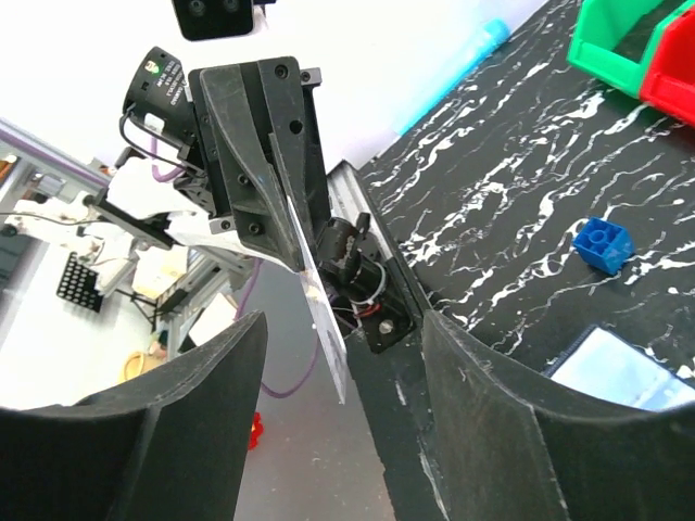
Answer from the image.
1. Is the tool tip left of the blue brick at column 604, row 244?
Yes
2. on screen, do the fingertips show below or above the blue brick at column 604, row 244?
In the image, the fingertips are below the blue brick at column 604, row 244.
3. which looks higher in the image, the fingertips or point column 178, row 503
In the image, the fingertips appear higher than point column 178, row 503.
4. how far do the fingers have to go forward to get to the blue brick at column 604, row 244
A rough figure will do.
Something like 18cm.
